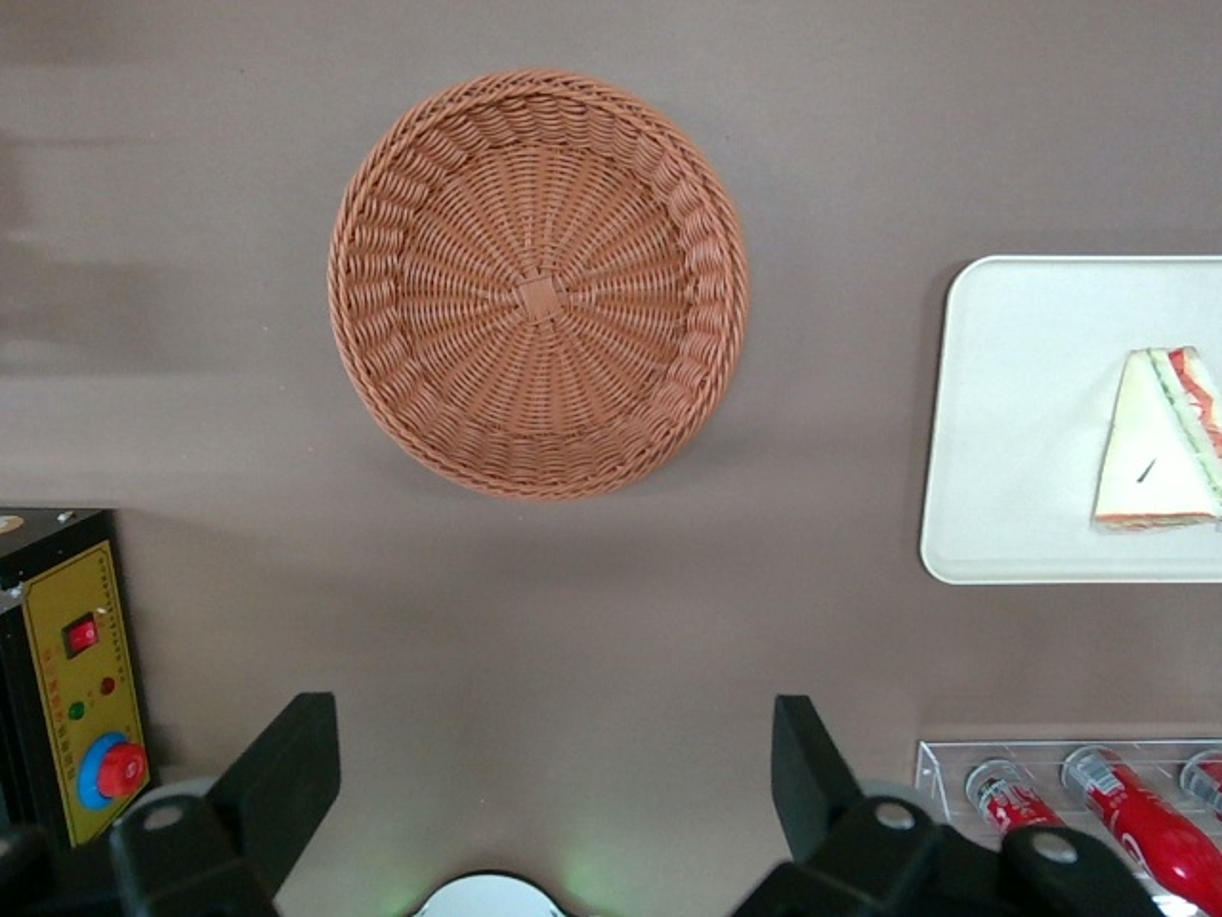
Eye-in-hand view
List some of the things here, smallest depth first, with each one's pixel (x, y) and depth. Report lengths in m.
- sandwich: [1161, 467]; 0.545 m
- round wicker basket: [537, 281]; 0.555 m
- yellow black control box: [73, 759]; 0.568 m
- white rectangular tray: [1035, 350]; 0.579 m
- red bottle: [1161, 839]; 0.582 m
- red bottle: [1003, 795]; 0.641 m
- clear plastic tray: [942, 768]; 0.672 m

